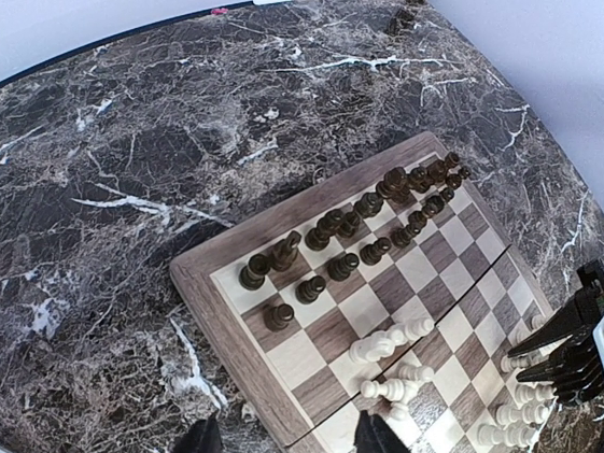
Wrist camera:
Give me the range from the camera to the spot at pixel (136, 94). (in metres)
~0.306 metres
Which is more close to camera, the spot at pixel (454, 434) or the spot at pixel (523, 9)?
The spot at pixel (454, 434)
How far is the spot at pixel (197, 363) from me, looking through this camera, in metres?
~0.233 metres
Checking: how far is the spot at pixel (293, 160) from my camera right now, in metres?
~0.324 metres
